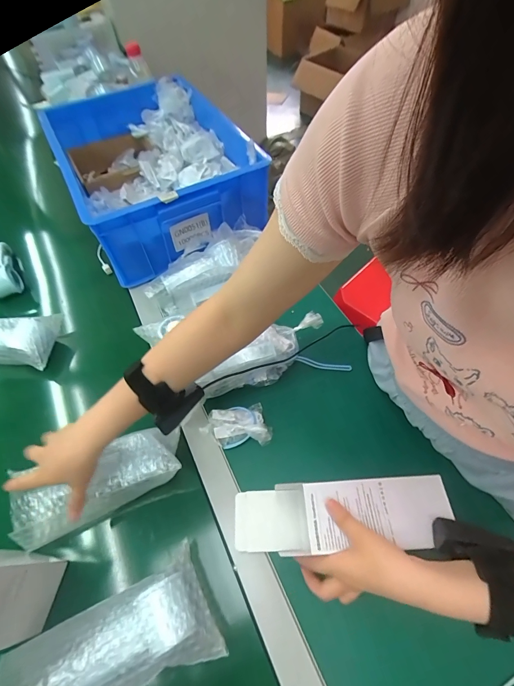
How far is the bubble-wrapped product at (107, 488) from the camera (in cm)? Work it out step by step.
Endpoints: (12, 531), (177, 446)
True size ≈ 24.0 cm
Size in the image = √((177 - 12)² + (531 - 446)²) = 186 px
Focal length ≈ 330 px
Distance = focal length · true size / size in the image = 330 · 24.0 / 186 = 42.6 cm
